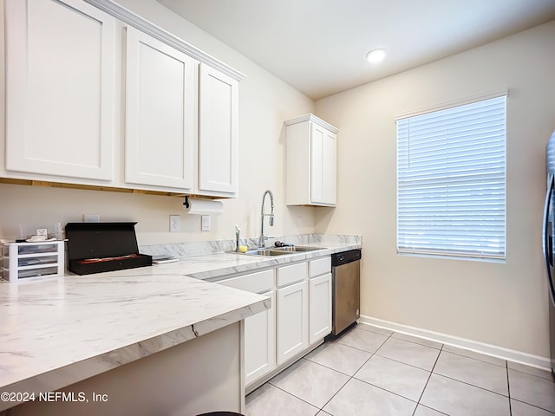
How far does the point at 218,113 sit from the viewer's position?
1981mm

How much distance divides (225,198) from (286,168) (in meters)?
1.20

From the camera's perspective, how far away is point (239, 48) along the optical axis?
2551 millimetres

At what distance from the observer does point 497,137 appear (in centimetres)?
240

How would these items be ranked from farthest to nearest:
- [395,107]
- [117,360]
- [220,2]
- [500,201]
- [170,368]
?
1. [395,107]
2. [500,201]
3. [220,2]
4. [170,368]
5. [117,360]

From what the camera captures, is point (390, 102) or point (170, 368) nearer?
point (170, 368)

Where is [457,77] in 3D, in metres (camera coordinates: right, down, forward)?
(1.70, -1.23, 2.60)

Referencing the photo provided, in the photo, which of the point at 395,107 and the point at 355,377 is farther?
the point at 395,107

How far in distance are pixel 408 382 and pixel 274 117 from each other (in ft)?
8.64

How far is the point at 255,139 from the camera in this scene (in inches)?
108

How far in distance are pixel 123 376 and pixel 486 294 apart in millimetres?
2844

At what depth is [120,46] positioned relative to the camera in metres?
1.49

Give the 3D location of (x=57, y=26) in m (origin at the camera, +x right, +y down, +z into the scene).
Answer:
(-1.02, -0.84, 1.27)

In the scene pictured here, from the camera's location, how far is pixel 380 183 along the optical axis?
3053mm

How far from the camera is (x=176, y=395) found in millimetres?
798

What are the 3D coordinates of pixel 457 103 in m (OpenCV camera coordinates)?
(1.69, -0.98, 2.58)

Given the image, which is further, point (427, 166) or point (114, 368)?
point (427, 166)

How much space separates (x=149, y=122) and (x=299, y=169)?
1725 mm

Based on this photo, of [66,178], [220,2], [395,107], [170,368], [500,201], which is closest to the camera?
[170,368]

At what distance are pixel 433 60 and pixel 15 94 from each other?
3.20 m

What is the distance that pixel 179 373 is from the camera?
0.81 m

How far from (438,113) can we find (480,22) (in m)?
0.76

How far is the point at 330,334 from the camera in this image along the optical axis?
2.62 meters
